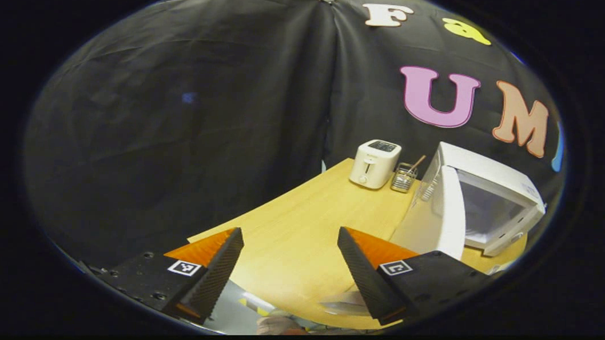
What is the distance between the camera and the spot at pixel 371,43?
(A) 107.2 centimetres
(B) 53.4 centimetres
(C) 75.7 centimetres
B
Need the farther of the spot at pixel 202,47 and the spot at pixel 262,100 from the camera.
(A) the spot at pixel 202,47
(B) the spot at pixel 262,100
B
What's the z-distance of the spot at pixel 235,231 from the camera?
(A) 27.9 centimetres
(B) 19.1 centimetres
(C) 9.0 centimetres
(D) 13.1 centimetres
D
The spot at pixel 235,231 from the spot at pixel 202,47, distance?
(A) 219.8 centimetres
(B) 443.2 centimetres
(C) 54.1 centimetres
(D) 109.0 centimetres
C
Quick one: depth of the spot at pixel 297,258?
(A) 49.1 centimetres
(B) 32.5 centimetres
B
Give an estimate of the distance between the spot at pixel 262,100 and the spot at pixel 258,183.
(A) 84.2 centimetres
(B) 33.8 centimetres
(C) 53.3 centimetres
B
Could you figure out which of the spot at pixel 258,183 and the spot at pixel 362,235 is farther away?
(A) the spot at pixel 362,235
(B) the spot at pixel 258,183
B
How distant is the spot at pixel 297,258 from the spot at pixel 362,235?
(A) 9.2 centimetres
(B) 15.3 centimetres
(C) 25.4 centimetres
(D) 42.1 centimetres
C
